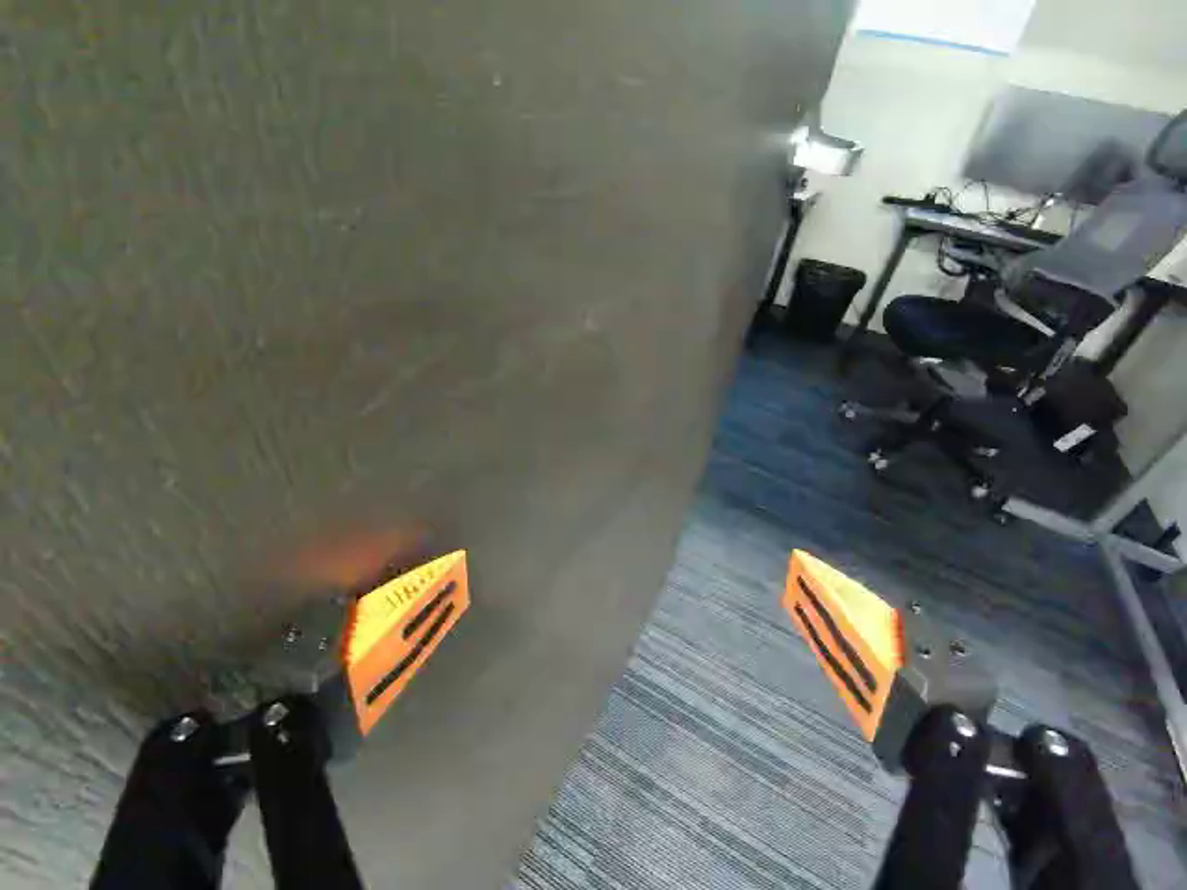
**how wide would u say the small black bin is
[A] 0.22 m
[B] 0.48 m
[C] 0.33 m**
C

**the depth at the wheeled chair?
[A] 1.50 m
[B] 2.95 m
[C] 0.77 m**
A

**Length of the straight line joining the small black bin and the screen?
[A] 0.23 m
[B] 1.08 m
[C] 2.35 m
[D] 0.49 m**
B

